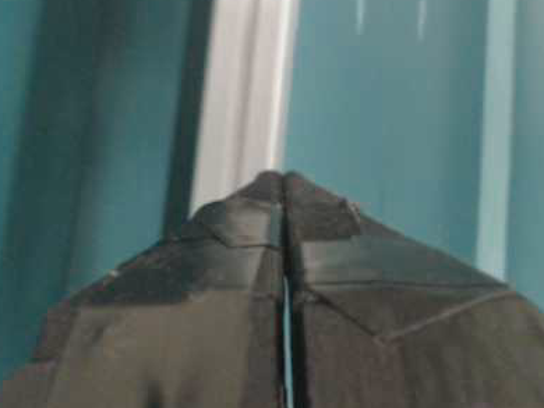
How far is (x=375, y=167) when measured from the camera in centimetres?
38.9

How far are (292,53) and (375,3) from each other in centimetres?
4.5

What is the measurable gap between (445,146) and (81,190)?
0.162m

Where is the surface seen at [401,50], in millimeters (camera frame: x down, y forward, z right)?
(-69, 396, 58)

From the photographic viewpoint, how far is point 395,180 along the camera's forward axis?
0.387 meters

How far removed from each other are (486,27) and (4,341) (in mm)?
252

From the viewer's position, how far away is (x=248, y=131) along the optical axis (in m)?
0.384

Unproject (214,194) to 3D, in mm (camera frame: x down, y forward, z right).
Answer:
(-4, 381, -25)

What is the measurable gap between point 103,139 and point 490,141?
0.562ft

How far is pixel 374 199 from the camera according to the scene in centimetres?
38.6

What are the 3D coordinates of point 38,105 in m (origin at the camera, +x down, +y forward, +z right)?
(-0.044, 0.400, -0.105)

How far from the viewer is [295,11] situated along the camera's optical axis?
0.403m

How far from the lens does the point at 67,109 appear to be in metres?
0.401

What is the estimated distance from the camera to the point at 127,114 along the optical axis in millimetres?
400

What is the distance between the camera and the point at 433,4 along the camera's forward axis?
0.399 m

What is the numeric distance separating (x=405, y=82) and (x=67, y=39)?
156 millimetres

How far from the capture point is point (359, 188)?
388 mm

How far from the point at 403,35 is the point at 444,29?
1.8cm
